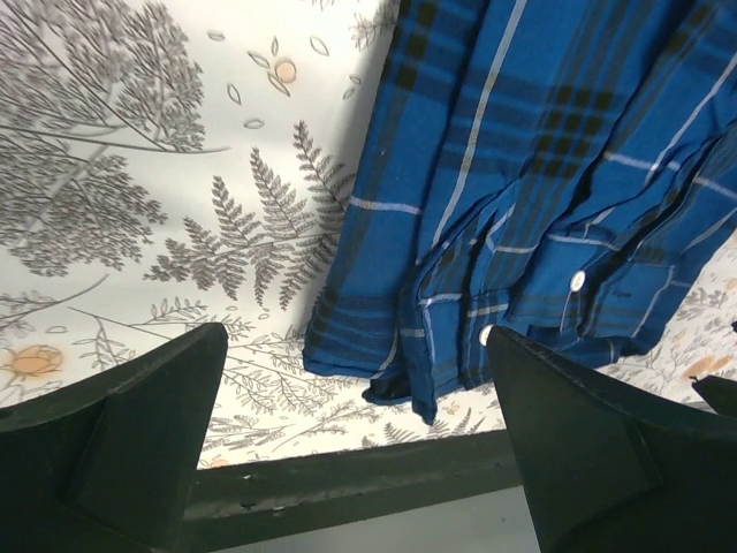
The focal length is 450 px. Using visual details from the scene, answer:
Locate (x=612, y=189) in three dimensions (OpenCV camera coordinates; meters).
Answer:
(0.123, -0.044, 0.218)

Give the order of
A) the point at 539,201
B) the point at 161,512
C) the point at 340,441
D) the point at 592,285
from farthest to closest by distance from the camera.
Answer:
the point at 340,441
the point at 592,285
the point at 539,201
the point at 161,512

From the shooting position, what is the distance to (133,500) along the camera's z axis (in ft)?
0.297

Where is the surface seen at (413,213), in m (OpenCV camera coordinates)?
(0.023, -0.028, 0.188)

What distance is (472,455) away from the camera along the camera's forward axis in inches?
16.34

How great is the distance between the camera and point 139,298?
0.189m

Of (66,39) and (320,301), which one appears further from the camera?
(320,301)

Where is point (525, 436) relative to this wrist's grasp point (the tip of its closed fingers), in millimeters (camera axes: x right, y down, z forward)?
(44, 22, -33)

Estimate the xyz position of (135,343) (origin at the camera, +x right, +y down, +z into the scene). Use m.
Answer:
(-0.101, 0.028, 0.202)

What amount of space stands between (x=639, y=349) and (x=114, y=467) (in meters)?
0.333

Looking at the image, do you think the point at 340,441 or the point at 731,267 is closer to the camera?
the point at 340,441

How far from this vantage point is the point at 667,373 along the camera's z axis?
45.3cm

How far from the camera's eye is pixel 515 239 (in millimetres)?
226

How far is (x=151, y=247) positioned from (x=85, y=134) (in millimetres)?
47

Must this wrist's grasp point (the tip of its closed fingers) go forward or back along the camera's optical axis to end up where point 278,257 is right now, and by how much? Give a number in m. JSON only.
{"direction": "forward", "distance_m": 0.051}

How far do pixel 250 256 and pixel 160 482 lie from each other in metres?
0.109

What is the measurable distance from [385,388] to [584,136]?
0.516ft

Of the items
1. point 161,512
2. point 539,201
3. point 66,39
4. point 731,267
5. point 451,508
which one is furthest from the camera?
point 451,508

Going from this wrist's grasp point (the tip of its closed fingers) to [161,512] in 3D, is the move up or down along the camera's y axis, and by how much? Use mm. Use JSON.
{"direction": "down", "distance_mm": 35}

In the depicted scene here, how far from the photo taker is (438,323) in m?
0.237

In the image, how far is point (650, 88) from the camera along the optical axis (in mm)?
186

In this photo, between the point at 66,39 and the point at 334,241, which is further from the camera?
the point at 334,241

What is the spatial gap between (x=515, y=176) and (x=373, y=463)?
0.840 ft

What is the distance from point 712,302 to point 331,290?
369mm

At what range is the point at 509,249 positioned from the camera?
0.755 ft

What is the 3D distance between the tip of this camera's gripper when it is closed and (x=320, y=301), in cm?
6.2

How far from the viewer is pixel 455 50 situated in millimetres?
154
